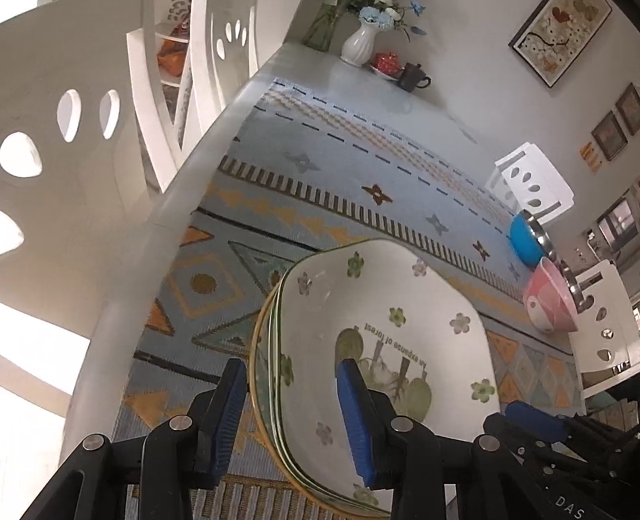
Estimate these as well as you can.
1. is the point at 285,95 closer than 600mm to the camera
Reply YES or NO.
YES.
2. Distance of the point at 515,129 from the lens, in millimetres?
988
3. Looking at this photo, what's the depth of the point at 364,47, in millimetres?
759
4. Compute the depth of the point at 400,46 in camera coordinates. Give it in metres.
0.810
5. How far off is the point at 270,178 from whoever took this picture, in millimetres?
292
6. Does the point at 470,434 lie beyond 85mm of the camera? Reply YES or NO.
YES.
